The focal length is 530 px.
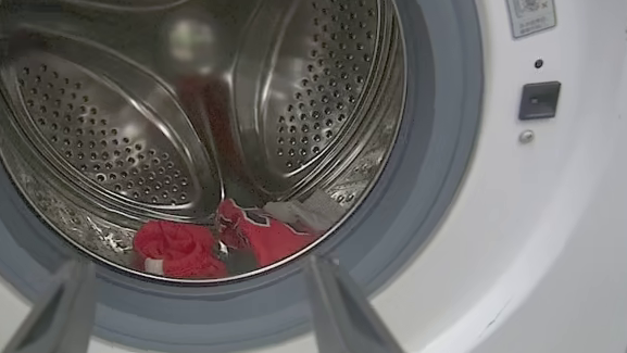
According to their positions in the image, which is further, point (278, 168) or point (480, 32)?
point (278, 168)

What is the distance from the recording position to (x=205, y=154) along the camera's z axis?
74.9cm

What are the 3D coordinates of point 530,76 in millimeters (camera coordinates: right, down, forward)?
(128, -59, 360)

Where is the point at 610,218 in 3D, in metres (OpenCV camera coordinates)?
(0.192, 0.030, 0.388)

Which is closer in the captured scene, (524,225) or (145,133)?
(524,225)

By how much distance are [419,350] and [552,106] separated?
0.196 m

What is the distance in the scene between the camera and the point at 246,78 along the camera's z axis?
2.360 ft

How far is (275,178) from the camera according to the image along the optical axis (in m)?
0.782

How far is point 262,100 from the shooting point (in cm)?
73.5

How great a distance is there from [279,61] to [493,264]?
1.361ft

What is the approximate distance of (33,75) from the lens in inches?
25.54

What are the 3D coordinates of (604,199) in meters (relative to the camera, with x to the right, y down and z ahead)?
(0.184, 0.017, 0.381)

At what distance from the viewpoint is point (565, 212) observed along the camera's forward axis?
0.387 m

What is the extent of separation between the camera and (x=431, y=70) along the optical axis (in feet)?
1.161

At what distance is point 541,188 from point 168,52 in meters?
0.472

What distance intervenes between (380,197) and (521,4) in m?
0.156

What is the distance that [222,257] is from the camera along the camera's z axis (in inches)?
21.80

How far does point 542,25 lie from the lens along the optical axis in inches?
13.76

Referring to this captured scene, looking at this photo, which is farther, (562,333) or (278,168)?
(278,168)

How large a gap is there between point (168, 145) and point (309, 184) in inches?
8.00

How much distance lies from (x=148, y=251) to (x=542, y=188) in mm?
364
